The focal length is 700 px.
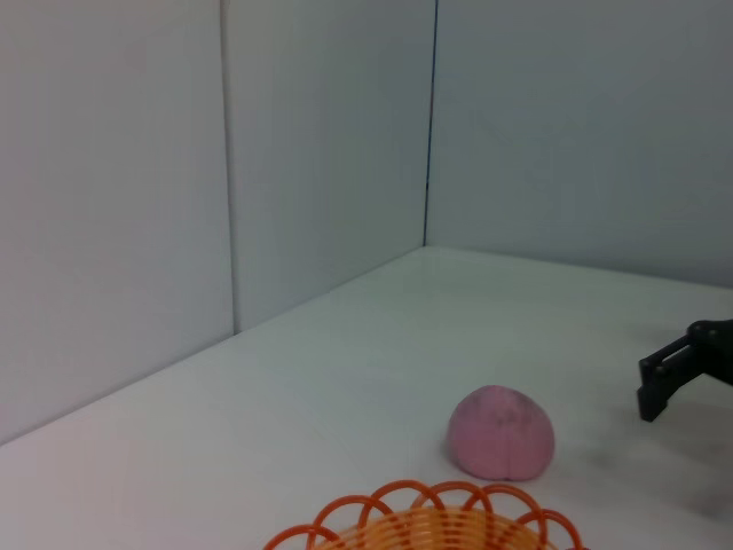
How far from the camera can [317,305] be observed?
0.710 meters

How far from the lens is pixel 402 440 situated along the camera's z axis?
0.461 metres

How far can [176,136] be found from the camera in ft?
1.742

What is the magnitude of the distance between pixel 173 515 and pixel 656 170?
2.121 ft

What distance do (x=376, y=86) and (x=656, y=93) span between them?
306mm

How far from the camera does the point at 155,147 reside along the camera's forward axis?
515mm

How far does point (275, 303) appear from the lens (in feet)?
2.211

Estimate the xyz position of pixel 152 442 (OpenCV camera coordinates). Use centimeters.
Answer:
(-13.4, 10.7, 45.7)

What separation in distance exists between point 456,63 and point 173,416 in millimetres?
570

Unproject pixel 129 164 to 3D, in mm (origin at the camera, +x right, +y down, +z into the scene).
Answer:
(-162, -81, 498)

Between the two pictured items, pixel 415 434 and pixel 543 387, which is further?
pixel 543 387

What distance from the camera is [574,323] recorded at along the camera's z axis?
2.181 ft

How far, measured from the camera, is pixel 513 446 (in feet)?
1.328

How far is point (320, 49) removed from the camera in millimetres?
665

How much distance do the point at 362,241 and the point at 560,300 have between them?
22.6 centimetres

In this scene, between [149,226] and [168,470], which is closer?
[168,470]

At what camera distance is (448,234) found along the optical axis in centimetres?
92.5

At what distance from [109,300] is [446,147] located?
0.518 metres

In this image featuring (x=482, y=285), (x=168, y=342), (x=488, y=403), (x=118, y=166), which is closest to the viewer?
(x=488, y=403)

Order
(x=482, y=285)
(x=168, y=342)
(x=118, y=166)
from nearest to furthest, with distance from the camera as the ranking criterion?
(x=118, y=166)
(x=168, y=342)
(x=482, y=285)

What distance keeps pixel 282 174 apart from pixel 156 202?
0.497 feet

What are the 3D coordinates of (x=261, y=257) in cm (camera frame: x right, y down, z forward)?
(-9.0, -2.0, 64.3)

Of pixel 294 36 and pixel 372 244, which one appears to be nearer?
pixel 294 36
